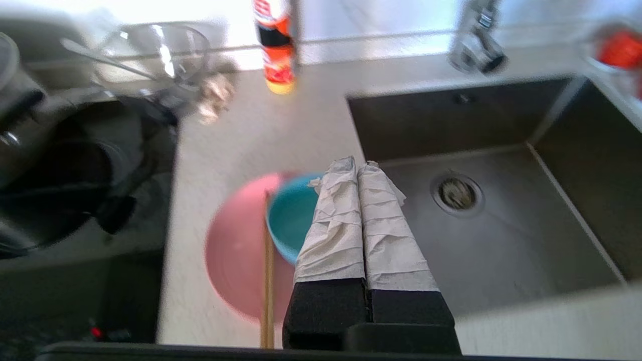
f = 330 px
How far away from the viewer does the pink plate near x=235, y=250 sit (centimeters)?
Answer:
About 42.1 centimeters.
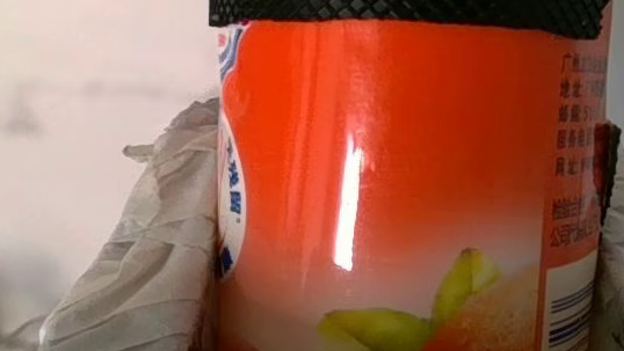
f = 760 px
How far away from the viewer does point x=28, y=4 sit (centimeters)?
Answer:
About 42.5 centimeters.
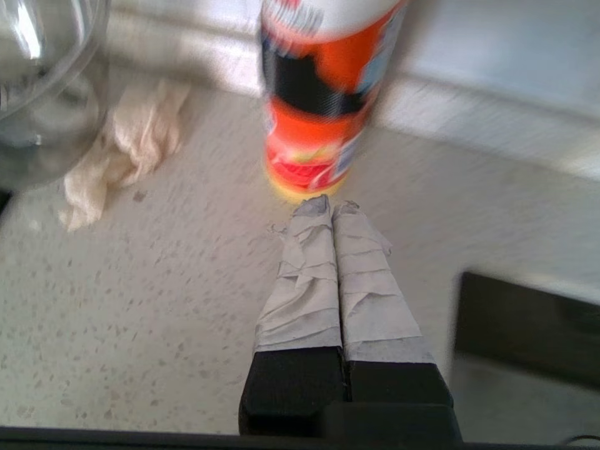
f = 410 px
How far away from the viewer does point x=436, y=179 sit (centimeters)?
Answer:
About 28.5 centimeters.
